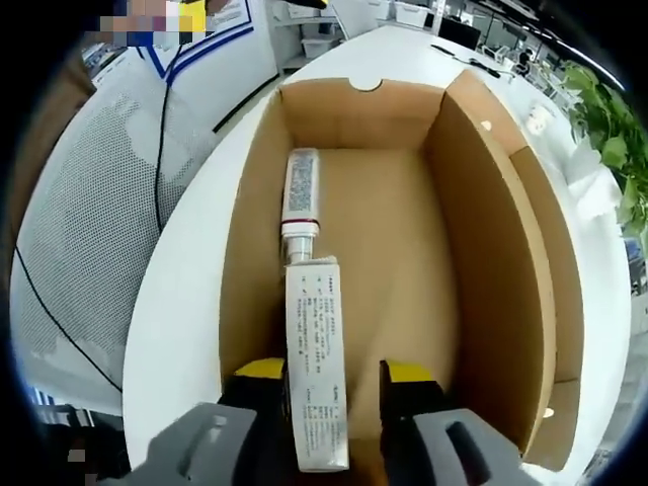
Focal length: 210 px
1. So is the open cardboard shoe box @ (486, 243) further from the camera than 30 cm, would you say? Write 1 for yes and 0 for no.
0
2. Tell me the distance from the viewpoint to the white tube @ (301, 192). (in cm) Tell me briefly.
Somewhere near 16.0 cm.
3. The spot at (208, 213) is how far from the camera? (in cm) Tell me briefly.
I'd estimate 19.6 cm.
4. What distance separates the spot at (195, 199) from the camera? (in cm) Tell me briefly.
Depth: 20.3 cm.
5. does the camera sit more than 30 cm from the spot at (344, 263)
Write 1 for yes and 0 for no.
0
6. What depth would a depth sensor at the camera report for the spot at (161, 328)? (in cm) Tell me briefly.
That's 15.8 cm.
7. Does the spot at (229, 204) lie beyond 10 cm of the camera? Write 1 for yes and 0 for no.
1
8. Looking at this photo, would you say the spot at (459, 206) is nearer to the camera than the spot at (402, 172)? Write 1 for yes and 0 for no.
1
